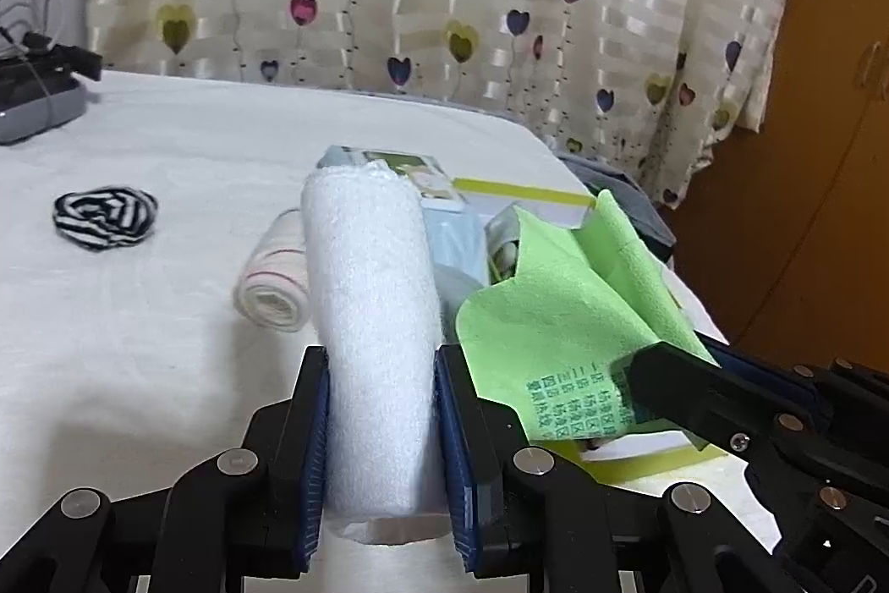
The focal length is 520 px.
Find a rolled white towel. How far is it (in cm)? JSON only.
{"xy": [374, 321], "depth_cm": 11.2}
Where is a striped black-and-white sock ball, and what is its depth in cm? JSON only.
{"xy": [105, 216], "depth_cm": 31.9}
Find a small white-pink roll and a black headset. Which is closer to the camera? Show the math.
Small white-pink roll: at (274, 288), depth ~ 28.5 cm
Black headset: at (23, 96), depth ~ 40.1 cm
Comparison: 28.5 < 40.1
Closer: small white-pink roll
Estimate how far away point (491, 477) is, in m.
0.07
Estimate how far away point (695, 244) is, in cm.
107.5
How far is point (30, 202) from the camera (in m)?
0.34
